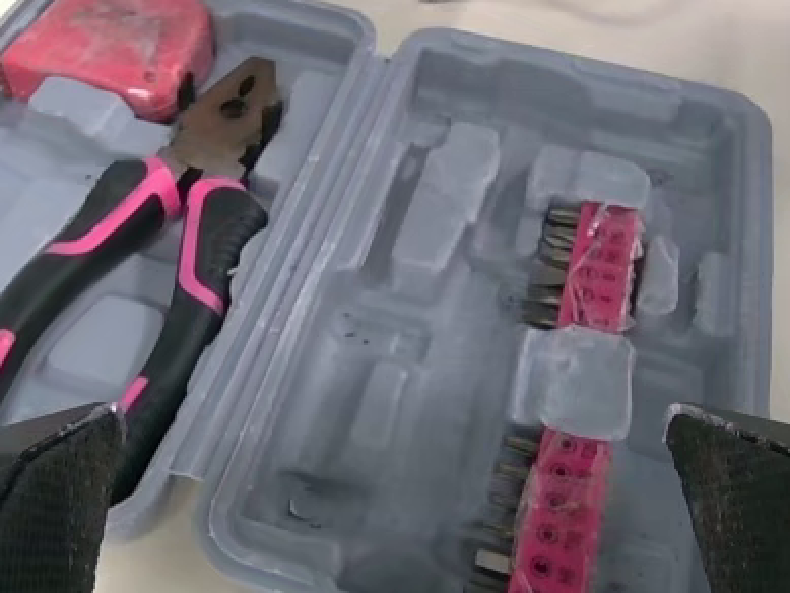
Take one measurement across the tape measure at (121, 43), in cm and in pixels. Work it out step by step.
Actual size ≈ 6.2 cm
Opposite edges: (24, 28), (213, 58)
Apparent size = √((213 - 24)² + (58 - 28)²) = 191 px
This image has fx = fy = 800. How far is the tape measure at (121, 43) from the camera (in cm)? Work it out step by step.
Depth = focal length × actual size / apparent size = 800 × 6.2 / 191 = 26.0 cm
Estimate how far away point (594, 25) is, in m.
0.30
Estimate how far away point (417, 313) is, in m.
0.21
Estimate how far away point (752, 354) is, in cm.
20.3
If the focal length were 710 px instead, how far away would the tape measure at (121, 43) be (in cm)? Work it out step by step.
Depth = focal length × actual size / apparent size = 710 × 6.2 / 191 = 23.0 cm
